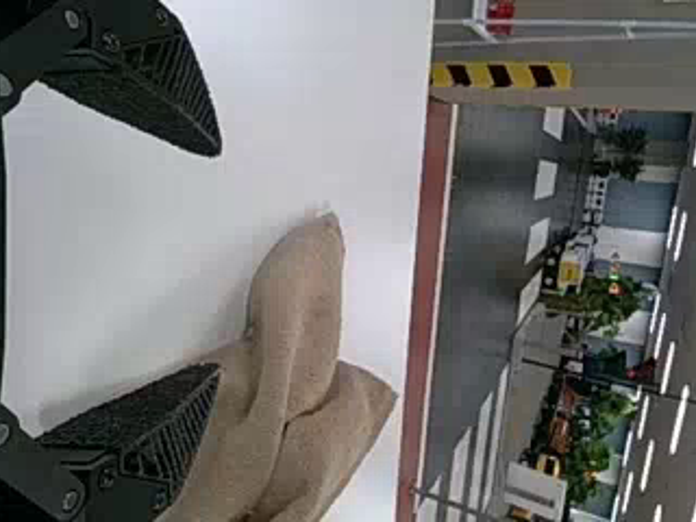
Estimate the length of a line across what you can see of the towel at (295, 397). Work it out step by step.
True size ~ 15.0 cm
Opposite edges: (218, 352), (374, 444)
Size in the image = sqrt((374 - 218)**2 + (444 - 352)**2) = 181 px
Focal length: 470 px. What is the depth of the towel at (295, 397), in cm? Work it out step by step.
Distance from the camera = focal length * true size / size in the image = 470 * 15.0 / 181 = 39.0 cm
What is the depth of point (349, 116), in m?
0.485
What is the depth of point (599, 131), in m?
13.019
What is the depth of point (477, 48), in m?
2.117
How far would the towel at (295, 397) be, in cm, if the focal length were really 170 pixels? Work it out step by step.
Distance from the camera = focal length * true size / size in the image = 170 * 15.0 / 181 = 14.1 cm
